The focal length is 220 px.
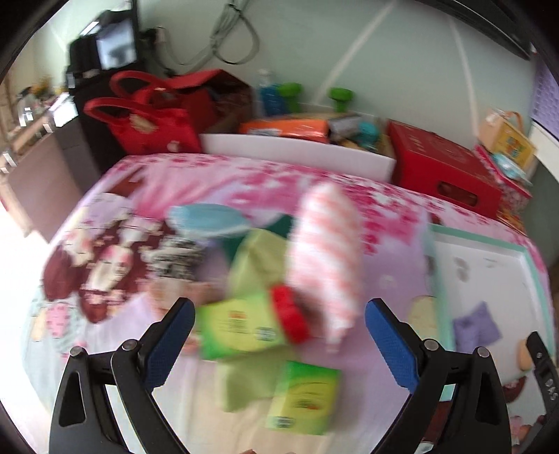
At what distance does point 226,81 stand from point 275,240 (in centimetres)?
59.2

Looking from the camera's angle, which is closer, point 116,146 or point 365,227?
point 365,227

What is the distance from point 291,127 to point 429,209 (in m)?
0.311

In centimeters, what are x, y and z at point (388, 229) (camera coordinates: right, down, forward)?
(16.1, -1.6, 28.5)

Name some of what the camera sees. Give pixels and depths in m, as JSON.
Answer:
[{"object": "pink-and-white striped plush roll", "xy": [325, 251], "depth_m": 0.162}, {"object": "counter", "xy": [133, 182], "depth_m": 0.363}]

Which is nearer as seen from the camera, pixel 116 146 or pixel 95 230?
pixel 95 230

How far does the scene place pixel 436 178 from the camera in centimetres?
37.8

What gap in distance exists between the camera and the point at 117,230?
0.281 m

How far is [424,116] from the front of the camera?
478 mm

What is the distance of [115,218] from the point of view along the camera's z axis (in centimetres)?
29.6

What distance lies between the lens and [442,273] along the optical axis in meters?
0.229

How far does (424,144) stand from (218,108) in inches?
21.19

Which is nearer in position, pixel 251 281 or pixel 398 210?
pixel 251 281

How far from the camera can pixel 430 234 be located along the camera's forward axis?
0.238 metres

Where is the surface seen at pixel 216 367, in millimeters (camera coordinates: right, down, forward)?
(-59, 121, 172)

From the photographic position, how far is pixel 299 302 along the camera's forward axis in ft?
0.610

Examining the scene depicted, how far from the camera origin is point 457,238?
251 mm

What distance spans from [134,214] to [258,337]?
0.992 feet
